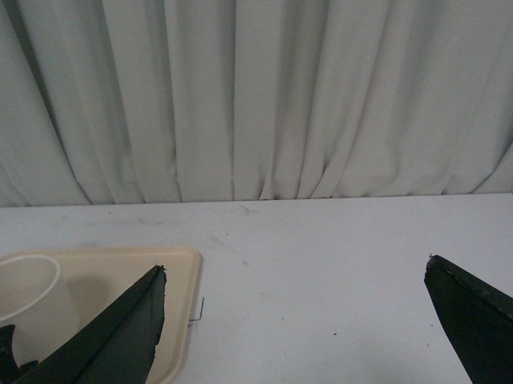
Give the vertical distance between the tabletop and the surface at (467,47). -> It's 11.1 inches up.
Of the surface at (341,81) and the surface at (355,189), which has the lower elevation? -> The surface at (355,189) is lower.
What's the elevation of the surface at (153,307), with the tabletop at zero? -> Its height is 10.4 inches.
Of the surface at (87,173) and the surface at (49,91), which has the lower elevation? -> It's the surface at (87,173).
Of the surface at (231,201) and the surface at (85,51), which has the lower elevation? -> It's the surface at (231,201).
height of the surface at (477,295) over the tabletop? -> Its height is 10.8 inches.
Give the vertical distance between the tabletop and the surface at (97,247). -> Its height is 0.0 inches.
